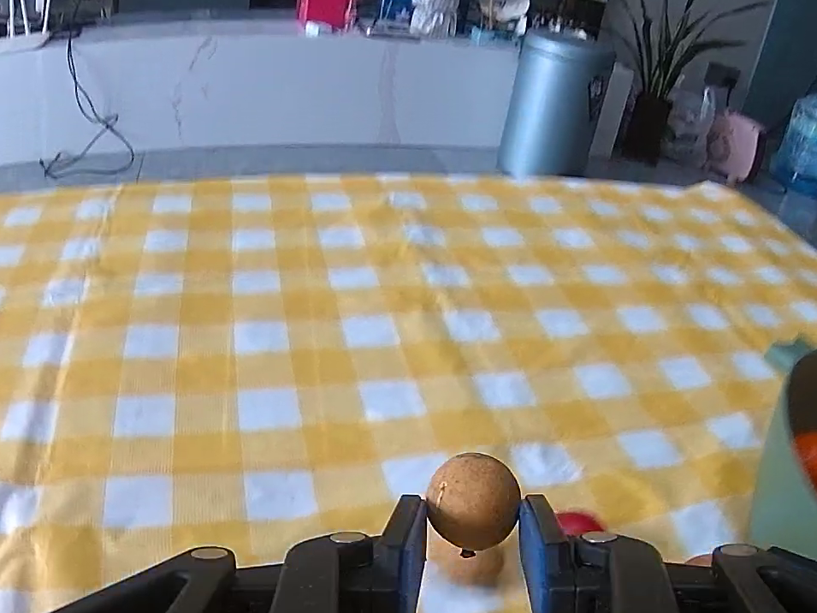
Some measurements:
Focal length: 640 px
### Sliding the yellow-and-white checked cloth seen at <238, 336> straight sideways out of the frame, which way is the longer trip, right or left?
right

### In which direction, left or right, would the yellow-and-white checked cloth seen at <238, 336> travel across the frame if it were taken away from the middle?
left

